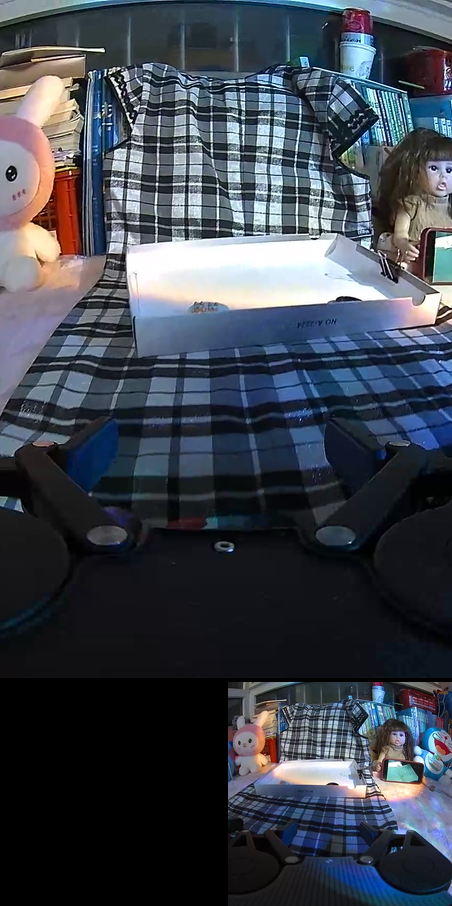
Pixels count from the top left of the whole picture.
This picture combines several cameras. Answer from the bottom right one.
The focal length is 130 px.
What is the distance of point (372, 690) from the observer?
1.703 ft

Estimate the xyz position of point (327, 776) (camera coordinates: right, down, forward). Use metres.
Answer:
(-0.040, -0.057, 0.424)

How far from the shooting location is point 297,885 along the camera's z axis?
0.04 metres

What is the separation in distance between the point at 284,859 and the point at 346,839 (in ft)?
0.53

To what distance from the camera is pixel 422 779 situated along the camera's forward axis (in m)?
0.41

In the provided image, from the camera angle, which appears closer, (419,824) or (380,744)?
(419,824)

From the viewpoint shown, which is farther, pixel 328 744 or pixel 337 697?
pixel 337 697

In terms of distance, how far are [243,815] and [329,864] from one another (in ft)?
0.92

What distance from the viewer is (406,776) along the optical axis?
1.350 feet

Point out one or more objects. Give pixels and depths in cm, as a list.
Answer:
- black binder clip (359, 773): 37.8 cm
- phone (402, 771): 40.8 cm
- doll (393, 745): 43.9 cm
- Doraemon plush (436, 750): 39.4 cm

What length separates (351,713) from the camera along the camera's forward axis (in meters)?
0.44

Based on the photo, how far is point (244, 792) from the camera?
0.31 metres

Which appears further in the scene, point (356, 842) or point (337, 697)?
point (337, 697)

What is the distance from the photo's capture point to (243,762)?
45.9 centimetres

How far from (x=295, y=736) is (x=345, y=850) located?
1.669 feet

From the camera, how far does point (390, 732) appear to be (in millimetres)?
414

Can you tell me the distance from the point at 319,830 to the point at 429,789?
15.22 inches

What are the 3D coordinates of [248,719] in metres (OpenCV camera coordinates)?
(-0.642, -0.535, 0.629)
